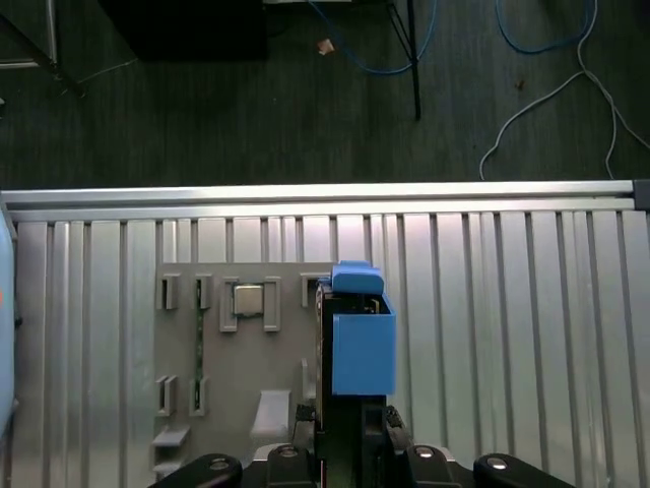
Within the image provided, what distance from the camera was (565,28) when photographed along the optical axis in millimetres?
1409

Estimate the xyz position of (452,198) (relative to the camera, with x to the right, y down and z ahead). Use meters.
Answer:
(0.154, -0.060, 0.485)

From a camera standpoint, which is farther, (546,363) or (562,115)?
(562,115)

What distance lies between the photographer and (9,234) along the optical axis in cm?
40.3

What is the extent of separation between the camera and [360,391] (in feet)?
0.402

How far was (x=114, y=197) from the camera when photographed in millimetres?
448

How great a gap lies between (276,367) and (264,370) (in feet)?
0.045

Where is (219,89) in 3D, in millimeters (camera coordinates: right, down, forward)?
(-340, -511, 1287)

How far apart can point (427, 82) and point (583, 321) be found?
1.084m

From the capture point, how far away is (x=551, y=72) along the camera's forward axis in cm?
139.1

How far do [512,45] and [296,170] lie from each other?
883 millimetres

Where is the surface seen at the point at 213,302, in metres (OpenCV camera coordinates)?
(-0.122, 0.059, 0.440)

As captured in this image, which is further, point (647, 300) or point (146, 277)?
point (647, 300)

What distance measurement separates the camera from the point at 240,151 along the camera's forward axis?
4.185 ft

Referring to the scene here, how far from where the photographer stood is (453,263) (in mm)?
474

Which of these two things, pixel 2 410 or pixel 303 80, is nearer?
pixel 2 410

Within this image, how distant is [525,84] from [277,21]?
87.2 cm

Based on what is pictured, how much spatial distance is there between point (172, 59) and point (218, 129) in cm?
27.4

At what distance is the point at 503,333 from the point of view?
1.544 feet

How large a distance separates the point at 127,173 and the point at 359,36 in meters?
0.878

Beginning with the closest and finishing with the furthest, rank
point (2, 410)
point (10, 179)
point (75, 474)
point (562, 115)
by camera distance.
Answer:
point (2, 410), point (75, 474), point (10, 179), point (562, 115)

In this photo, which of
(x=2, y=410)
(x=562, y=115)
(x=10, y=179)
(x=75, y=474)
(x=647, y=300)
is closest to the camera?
(x=2, y=410)

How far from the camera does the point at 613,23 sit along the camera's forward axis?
142.5cm
